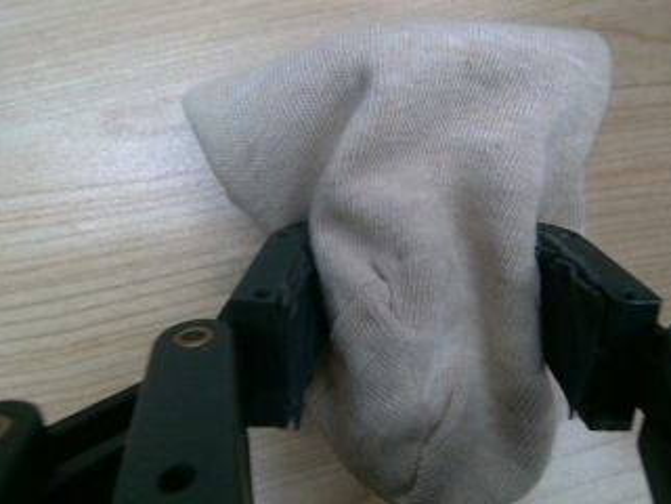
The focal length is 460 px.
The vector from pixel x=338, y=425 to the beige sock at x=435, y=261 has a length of 3.5 cm.
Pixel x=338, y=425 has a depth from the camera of 8.4 cm.
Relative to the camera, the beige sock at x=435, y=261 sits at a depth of 7.8 cm.
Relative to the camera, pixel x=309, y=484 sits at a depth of 11.2 cm.
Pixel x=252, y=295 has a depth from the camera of 7.1 cm.
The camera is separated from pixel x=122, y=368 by 10.9 cm.
